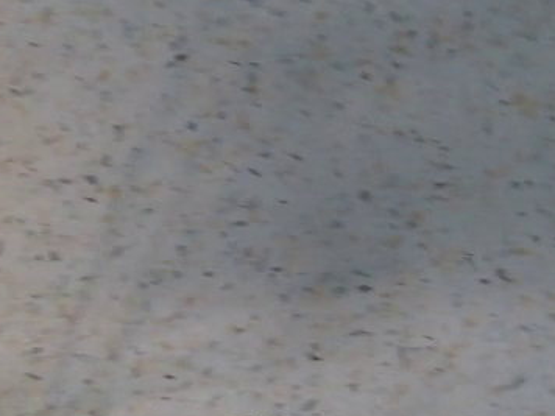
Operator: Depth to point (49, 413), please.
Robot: Somewhere near 169 mm.
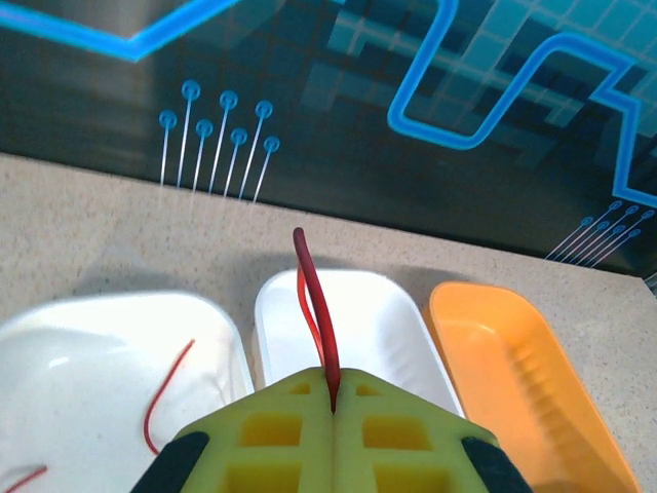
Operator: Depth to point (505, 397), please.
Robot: Somewhere near 438 mm.
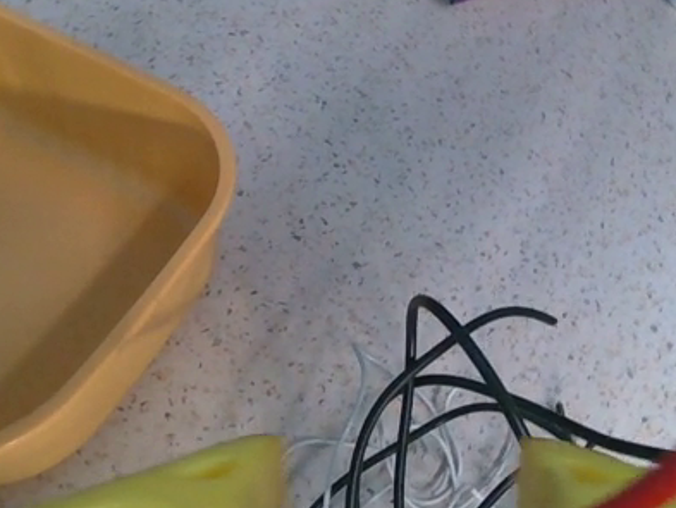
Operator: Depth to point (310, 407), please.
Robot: Somewhere near 277 mm.
